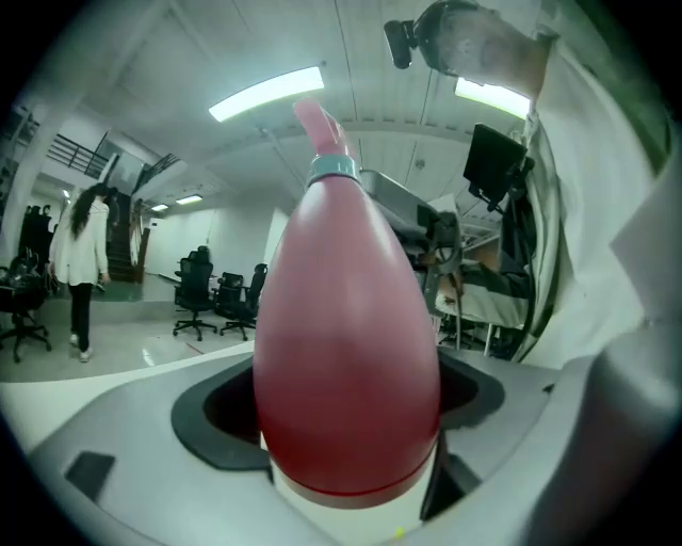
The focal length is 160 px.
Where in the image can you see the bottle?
[346, 352]

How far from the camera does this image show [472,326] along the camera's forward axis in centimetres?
308.7
